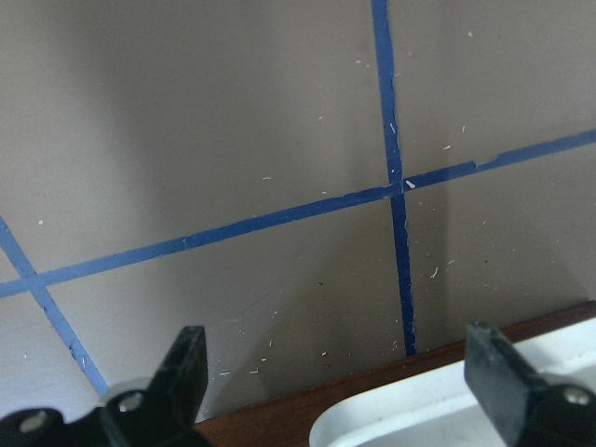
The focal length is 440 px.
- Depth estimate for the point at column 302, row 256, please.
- 30.1 centimetres.
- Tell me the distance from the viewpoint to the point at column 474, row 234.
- 31.7 centimetres.
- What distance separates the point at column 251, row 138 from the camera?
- 25.5 centimetres.
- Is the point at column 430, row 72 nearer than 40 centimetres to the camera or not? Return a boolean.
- True
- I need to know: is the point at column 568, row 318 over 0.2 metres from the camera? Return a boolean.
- True
